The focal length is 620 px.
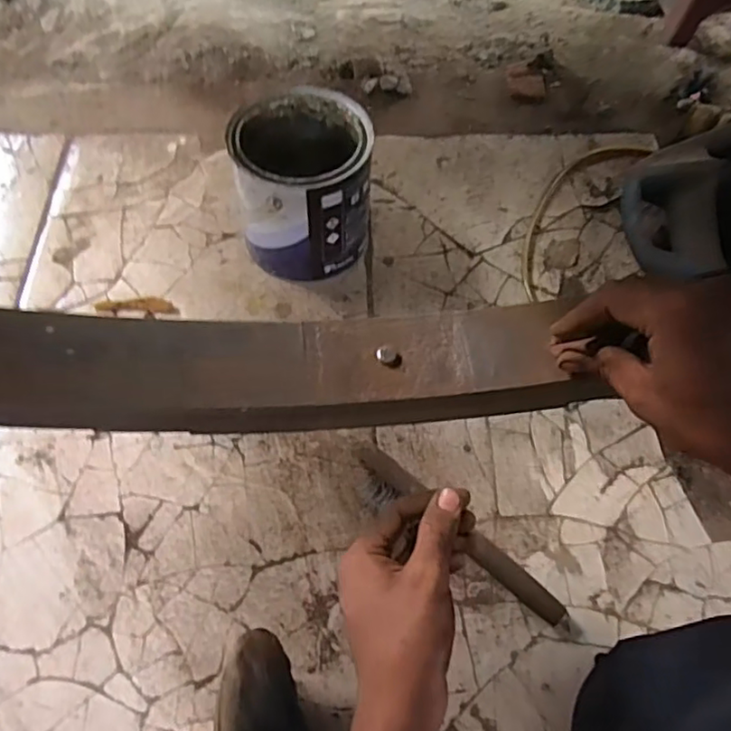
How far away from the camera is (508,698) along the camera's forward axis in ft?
1.683

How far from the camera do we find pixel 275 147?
0.699 meters

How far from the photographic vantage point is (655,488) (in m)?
0.611

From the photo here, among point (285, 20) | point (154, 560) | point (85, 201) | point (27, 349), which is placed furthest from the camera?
point (285, 20)

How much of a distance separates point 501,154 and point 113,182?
493 mm

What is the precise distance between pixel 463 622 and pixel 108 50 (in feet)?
2.796

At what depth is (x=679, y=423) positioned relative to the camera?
1.036 ft

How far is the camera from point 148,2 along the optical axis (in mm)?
904

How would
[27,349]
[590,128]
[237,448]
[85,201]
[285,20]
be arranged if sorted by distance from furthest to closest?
[285,20] → [590,128] → [85,201] → [237,448] → [27,349]

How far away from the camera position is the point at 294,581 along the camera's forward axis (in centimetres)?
55.8

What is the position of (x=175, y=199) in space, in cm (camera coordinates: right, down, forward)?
(-23.3, -20.4, 75.6)

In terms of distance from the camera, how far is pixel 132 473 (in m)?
0.598

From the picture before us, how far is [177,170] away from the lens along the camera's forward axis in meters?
0.780

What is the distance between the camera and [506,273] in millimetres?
724

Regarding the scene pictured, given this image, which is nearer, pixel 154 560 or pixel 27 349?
pixel 27 349

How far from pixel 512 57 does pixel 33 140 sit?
656mm

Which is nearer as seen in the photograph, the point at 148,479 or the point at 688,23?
the point at 148,479

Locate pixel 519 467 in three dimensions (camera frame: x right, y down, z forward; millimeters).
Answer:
(155, 103, 620)

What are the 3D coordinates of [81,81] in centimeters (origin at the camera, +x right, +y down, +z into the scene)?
(-38.3, -38.3, 83.4)

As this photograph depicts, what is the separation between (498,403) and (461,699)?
0.279 meters

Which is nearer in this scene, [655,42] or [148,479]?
[148,479]

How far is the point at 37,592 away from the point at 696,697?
1.716 feet

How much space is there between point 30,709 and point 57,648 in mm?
46
